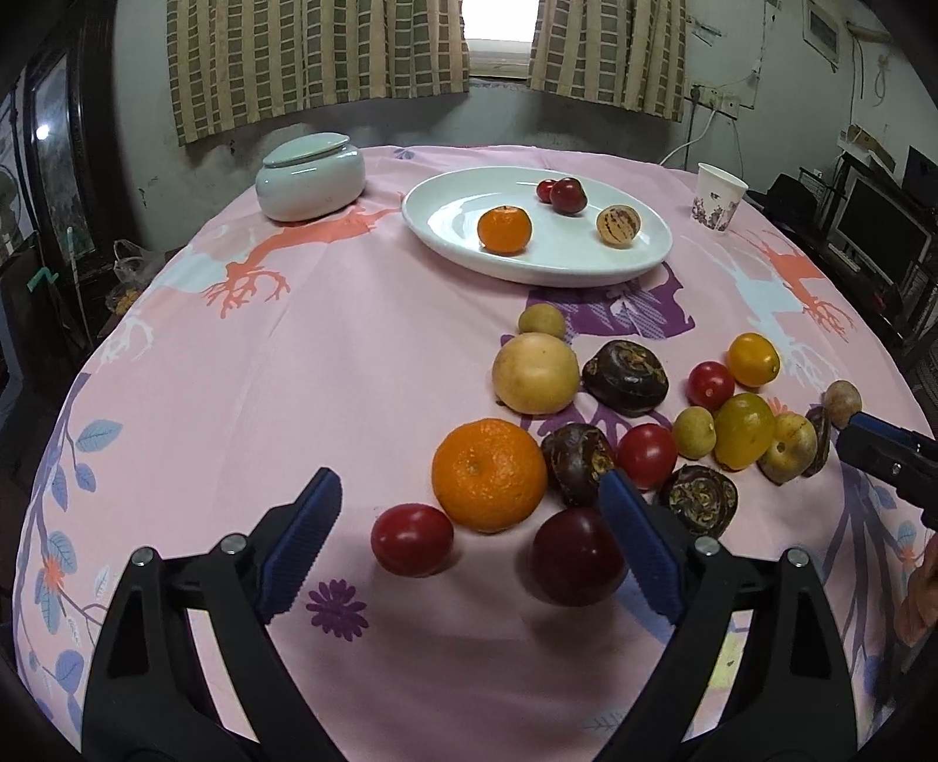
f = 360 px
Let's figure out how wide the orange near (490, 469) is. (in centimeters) 4.4
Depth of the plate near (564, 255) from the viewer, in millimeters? 294
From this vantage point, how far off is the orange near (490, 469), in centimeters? 12.9
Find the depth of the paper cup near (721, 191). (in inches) 12.5
